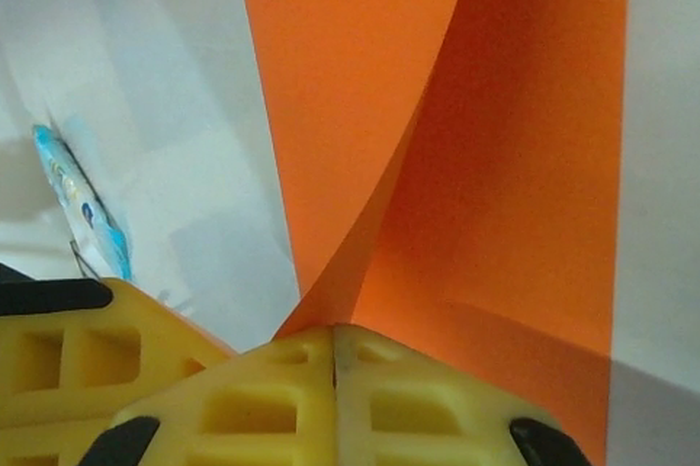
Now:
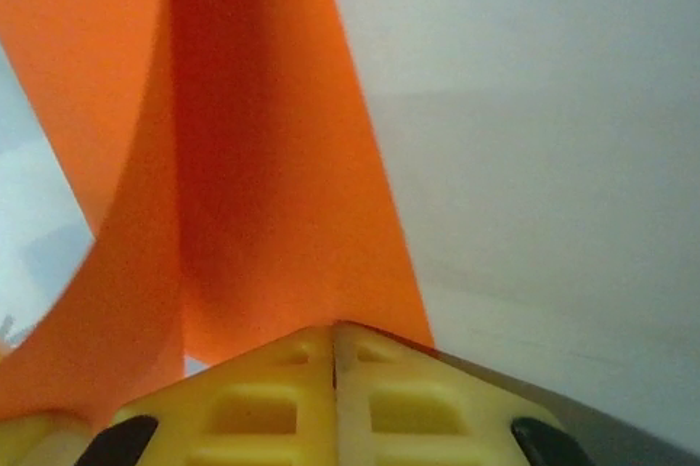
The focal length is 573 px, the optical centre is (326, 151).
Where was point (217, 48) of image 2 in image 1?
[483, 36]
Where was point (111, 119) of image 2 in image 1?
[346, 101]
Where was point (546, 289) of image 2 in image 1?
out of view
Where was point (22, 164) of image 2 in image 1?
[239, 141]
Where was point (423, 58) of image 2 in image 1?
out of view
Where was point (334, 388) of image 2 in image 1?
on the gripper
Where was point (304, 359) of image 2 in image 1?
on the gripper
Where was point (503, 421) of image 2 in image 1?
on the gripper
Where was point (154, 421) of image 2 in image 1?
on the gripper
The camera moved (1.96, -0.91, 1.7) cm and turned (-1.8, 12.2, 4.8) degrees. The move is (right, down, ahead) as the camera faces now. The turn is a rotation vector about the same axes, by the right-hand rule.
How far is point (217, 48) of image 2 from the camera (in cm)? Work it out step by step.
In image 1: (483, 36)
Lens distortion: small
Corrected for the turn = (483, 36) rotated by (1.8, -12.2, -4.8) degrees = (347, 14)
Parallax in x = 347 - 217 = 130 px
Pixels from centre = 347 - 326 = 21 px
Depth = (focal length × move right - pixels from centre × move ahead) / parallax = (573 × 1.96 - 21 × 1.7) / 130 = (1123.08 - 35.7) / 130 = 1087.38 / 130 = 8.4 cm
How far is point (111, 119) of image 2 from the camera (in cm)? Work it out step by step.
In image 1: (346, 101)
Lens distortion: small
Corrected for the turn = (346, 101) rotated by (1.8, -12.2, -4.8) degrees = (218, 85)
Parallax in x = 218 - 111 = 107 px
Pixels from centre = 218 - 326 = -108 px
Depth = (focal length × move right - pixels from centre × move ahead) / parallax = (573 × 1.96 - (-108) × 1.7) / 107 = (1123.08 - (-183.6)) / 107 = 1306.68 / 107 = 12.2 cm
